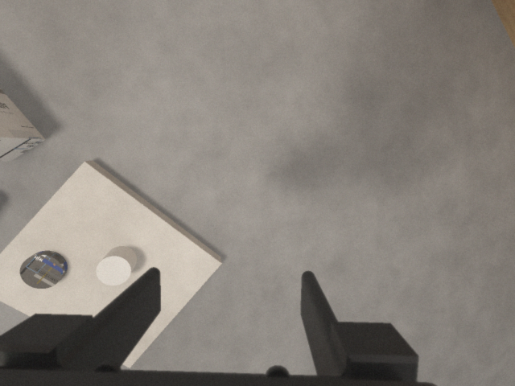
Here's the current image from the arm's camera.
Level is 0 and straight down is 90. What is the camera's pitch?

73 deg

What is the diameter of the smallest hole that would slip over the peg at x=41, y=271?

4.0 cm

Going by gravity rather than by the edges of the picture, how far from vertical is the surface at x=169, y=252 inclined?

90 deg

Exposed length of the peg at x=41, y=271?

1.2 cm

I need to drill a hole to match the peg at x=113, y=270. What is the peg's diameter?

3.5 cm

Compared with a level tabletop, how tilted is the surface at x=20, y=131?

90 deg

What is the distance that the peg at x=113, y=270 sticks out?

3.0 cm

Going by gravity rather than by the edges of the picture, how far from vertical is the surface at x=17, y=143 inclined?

0 deg

